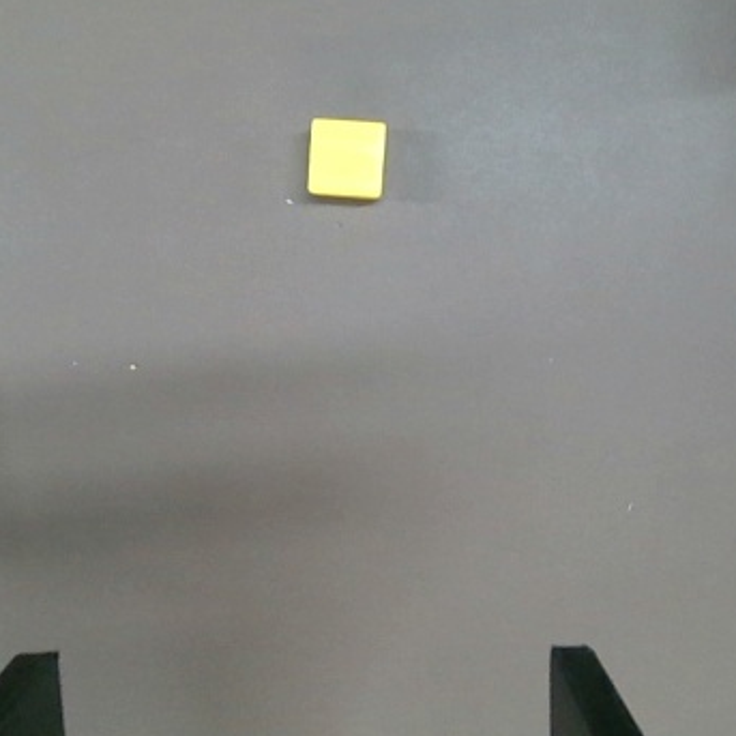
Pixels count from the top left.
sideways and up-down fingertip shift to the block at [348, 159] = right 0.2 inches; up 5.8 inches
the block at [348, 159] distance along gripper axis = 16.3 inches
